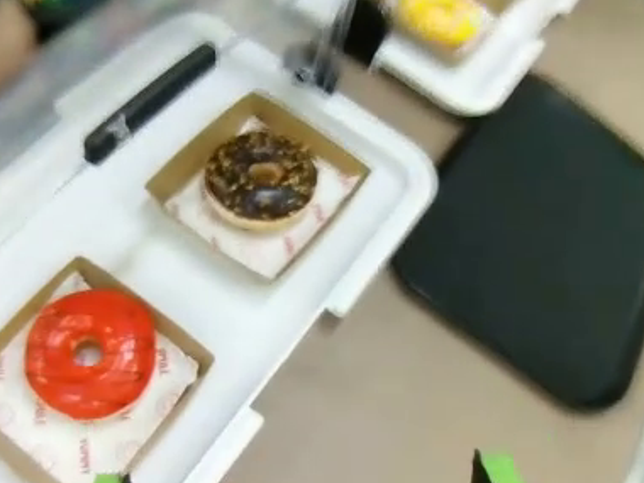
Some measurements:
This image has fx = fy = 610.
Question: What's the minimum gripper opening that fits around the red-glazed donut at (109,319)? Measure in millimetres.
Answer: Approx. 91 mm

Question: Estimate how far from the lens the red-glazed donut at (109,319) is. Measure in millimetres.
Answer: Approx. 419 mm

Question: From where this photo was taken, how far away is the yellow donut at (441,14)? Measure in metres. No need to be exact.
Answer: Approx. 0.61 m

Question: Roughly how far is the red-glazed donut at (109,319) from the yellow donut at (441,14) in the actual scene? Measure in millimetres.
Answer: Approx. 479 mm

